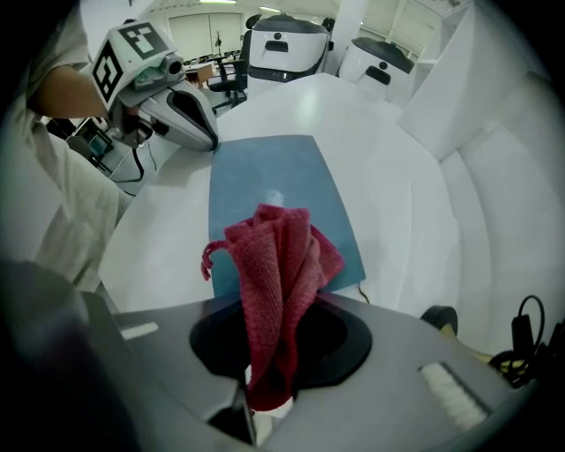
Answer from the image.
Along the camera's viewing axis, pixel x=307, y=263 is 9.1cm out.
Looking through the camera, the red cloth located at x=276, y=257 is about 8.0cm away.
The real-world distance between pixel x=385, y=258 and the red cloth located at x=276, y=257 is approximately 14.1cm.
The camera is separated from pixel x=385, y=258 by 13.6cm.
Pixel x=312, y=141 has a depth from the camera of 18.4cm.
The depth of pixel x=278, y=149 is 16.8cm.
Along the camera's viewing axis, pixel x=381, y=243 is 14.3cm out.
